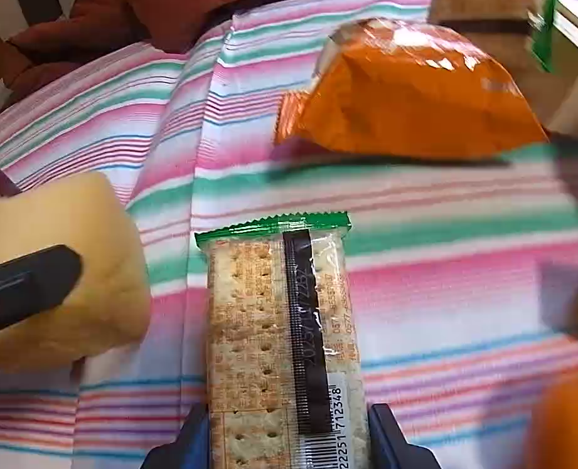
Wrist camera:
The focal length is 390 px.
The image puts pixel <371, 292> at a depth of 15 cm.
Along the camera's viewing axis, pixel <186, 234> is 19 cm out.
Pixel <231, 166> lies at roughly 21 cm from the camera.
